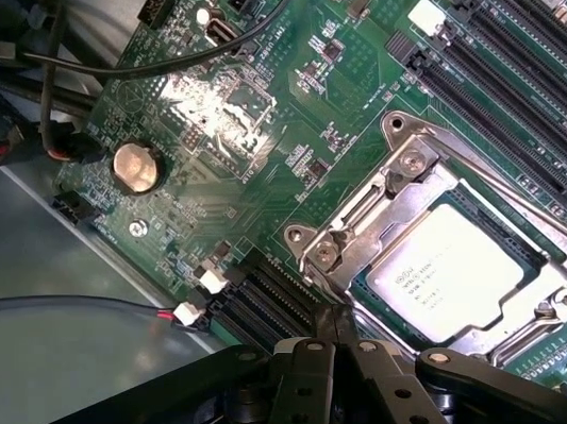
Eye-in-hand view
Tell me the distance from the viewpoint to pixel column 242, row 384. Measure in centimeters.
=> 10 cm
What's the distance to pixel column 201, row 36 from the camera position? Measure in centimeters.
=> 15 cm
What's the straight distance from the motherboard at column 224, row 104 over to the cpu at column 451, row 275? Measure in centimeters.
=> 10 cm
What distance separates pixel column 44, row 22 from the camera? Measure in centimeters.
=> 18 cm
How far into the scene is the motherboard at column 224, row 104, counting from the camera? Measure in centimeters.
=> 16 cm
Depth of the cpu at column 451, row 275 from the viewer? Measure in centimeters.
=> 14 cm
